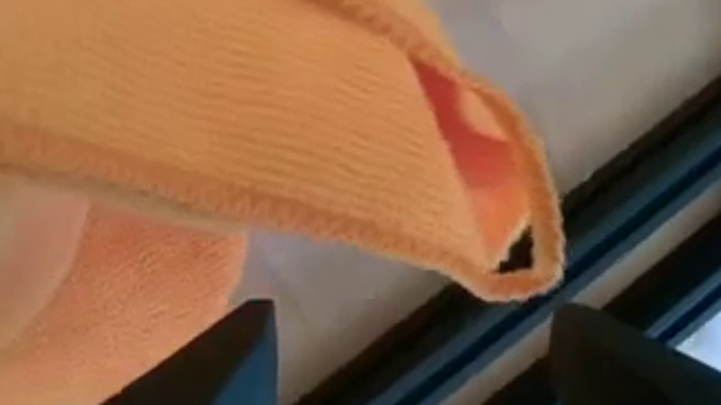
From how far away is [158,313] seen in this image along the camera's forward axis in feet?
0.590

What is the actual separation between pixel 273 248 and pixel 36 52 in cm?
10.8

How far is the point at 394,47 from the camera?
4.79 inches

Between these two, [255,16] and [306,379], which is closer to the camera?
[255,16]

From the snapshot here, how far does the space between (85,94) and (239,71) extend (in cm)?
2.3

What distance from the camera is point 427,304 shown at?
0.232 metres

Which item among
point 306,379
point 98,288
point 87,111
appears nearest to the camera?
point 87,111

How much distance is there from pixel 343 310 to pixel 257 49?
123 millimetres

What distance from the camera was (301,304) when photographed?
8.33 inches

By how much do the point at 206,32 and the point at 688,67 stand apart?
194mm

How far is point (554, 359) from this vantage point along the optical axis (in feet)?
0.305

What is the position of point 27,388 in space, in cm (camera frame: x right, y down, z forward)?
(-7.9, 4.4, 16.5)

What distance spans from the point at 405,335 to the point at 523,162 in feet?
0.351

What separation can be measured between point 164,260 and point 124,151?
0.266 ft

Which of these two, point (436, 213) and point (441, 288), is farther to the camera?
point (441, 288)

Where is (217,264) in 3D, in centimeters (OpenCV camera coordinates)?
(-3.7, 1.6, 18.5)

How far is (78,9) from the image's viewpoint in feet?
0.343

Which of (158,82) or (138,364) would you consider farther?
(138,364)

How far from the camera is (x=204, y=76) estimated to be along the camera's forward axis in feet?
0.354

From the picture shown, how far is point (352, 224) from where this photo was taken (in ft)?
0.371

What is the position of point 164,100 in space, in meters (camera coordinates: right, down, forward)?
(-0.029, -0.015, 0.105)

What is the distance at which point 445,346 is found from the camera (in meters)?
0.223

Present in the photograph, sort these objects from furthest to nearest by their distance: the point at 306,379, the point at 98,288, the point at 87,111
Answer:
the point at 306,379
the point at 98,288
the point at 87,111
